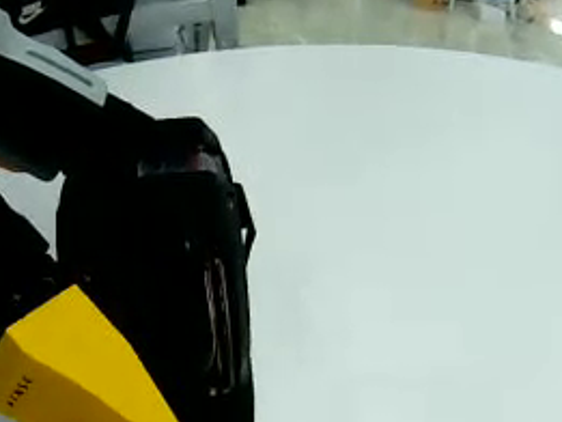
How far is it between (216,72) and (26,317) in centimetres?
34.6

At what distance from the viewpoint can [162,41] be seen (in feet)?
3.33

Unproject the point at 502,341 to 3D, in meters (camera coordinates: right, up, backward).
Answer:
(0.096, -0.050, -0.172)

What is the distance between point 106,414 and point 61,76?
11.0 cm

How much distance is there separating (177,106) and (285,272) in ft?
0.62

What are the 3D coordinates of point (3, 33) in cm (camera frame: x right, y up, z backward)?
(-8.6, 6.2, -12.1)

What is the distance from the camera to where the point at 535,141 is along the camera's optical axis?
0.32 meters

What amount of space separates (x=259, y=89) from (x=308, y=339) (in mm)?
235

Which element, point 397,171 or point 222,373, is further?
point 397,171

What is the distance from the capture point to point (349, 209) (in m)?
0.23

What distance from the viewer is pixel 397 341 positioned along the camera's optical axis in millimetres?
170

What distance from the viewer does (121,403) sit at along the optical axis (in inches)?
3.15

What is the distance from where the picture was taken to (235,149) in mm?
274

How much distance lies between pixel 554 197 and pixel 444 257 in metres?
0.12

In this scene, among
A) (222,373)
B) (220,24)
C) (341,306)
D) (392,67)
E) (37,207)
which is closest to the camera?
(222,373)

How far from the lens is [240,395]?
108 millimetres

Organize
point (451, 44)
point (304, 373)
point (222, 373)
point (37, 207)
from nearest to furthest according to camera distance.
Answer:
point (222, 373), point (304, 373), point (37, 207), point (451, 44)

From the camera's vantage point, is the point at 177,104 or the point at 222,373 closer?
the point at 222,373

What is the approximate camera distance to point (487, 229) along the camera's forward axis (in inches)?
9.00

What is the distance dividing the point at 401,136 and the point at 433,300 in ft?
0.46

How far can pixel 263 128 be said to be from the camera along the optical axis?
0.30 meters

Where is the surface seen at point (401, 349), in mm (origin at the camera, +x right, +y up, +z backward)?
(48, -52, -167)

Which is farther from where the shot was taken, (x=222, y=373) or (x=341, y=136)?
(x=341, y=136)
